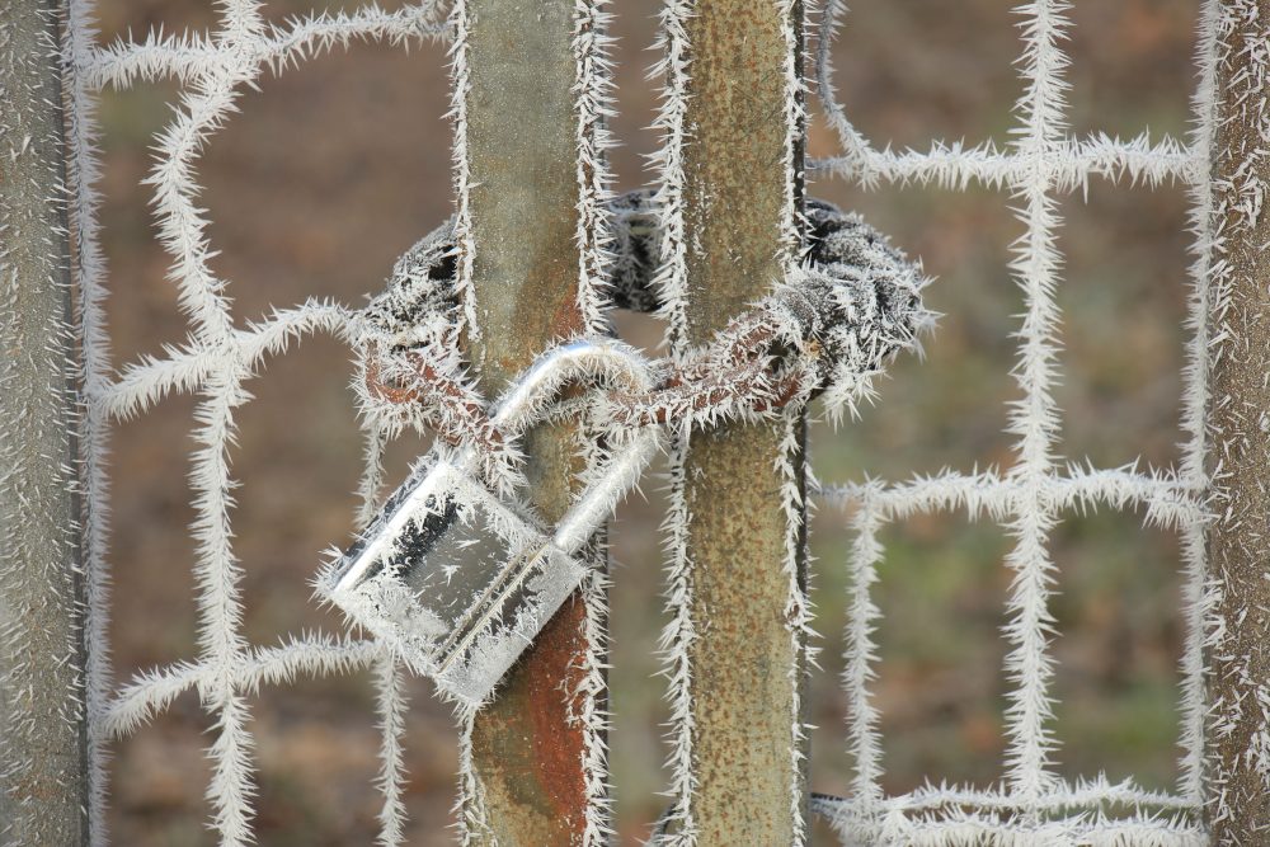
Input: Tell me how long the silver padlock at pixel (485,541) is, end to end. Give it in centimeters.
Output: 10.1 centimetres
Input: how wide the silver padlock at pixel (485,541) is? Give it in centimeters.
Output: 5.3 centimetres
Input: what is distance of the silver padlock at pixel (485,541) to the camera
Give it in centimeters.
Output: 51.2 centimetres
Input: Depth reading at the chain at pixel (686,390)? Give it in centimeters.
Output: 50.0 centimetres
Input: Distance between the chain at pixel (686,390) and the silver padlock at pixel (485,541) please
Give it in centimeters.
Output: 6.8 centimetres
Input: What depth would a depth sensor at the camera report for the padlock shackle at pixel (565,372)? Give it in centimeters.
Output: 51.3 centimetres
